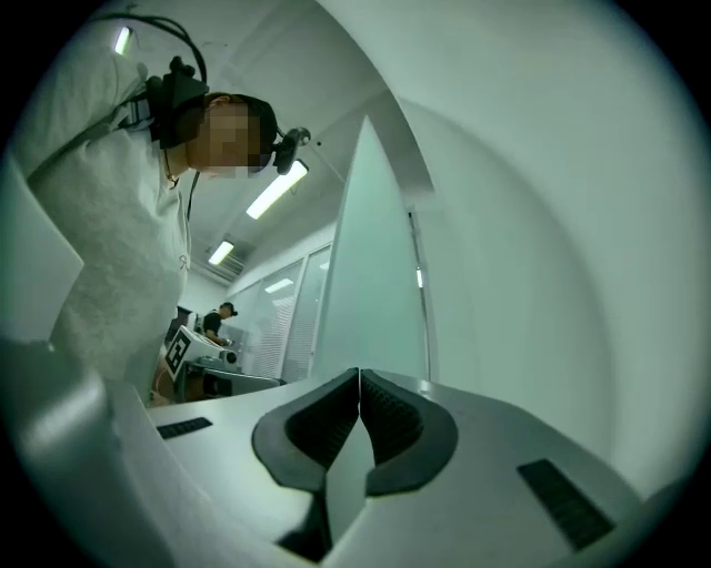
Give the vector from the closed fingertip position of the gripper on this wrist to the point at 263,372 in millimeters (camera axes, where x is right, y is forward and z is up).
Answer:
(-975, 1413, -901)

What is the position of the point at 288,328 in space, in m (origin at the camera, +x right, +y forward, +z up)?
(-0.676, 1.559, -0.462)

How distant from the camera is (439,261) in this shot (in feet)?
3.175

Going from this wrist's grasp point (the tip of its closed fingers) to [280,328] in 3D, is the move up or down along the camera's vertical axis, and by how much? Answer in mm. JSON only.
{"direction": "down", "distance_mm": 443}

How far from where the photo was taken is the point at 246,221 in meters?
3.124

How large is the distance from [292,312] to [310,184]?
2.115 m

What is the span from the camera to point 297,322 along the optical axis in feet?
5.064

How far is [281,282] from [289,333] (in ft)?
2.718

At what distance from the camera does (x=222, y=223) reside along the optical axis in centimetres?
294.0

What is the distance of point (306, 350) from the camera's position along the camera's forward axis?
1314 mm

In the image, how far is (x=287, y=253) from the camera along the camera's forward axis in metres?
2.392

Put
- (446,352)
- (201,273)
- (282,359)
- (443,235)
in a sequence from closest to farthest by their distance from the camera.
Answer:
(446,352)
(443,235)
(282,359)
(201,273)

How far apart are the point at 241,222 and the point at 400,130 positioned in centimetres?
346.8

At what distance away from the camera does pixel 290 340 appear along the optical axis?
148.9 cm

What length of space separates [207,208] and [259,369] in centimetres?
328.7

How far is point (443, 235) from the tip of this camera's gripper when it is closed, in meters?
1.145

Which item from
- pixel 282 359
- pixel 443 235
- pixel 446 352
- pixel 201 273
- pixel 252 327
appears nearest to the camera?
pixel 446 352

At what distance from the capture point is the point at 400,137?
1779 millimetres

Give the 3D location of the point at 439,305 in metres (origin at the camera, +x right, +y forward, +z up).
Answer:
(0.452, 0.858, -0.128)

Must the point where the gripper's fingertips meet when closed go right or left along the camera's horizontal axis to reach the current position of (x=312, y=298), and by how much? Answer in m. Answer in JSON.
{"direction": "left", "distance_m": 0.409}

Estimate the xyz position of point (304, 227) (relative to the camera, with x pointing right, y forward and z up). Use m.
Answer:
(-0.788, 2.432, 0.832)

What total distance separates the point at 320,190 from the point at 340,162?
610 mm

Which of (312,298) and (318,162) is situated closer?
(312,298)

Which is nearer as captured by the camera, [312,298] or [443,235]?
[443,235]

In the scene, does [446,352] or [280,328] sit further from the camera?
[280,328]

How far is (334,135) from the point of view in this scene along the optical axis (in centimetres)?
181.3

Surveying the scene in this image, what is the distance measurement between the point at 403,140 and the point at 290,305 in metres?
2.546
